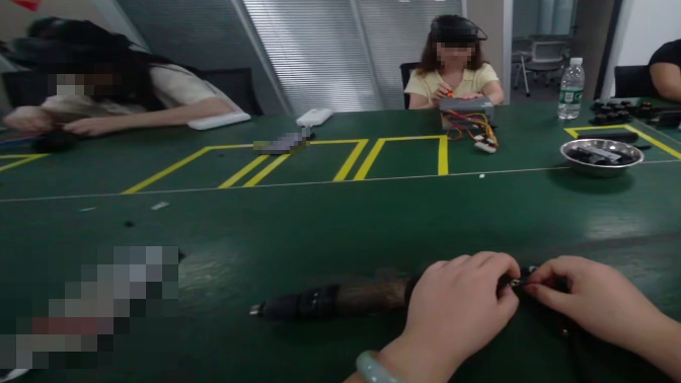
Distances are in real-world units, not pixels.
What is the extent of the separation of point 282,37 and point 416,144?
9.193 ft

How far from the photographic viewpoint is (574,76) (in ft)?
2.23

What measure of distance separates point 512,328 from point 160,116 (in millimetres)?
1420

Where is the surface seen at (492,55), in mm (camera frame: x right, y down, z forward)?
(1092, -1419, 2125)

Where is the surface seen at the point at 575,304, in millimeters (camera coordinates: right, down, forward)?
(208, 147, 247)

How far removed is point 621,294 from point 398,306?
0.22 meters

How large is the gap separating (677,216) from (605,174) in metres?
0.18

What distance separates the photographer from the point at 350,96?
3.20 meters

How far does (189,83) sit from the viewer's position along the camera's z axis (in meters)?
1.37

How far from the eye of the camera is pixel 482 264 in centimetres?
29.5

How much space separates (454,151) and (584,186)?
0.33m

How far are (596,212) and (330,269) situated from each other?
41.0 cm

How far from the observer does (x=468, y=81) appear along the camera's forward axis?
118.1cm

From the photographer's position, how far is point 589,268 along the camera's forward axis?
0.25 meters

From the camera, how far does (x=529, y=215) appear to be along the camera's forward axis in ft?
1.46

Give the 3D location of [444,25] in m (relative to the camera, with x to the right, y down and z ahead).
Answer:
(0.341, -0.803, 1.046)

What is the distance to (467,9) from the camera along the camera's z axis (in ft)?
6.78

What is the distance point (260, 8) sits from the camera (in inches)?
111.02
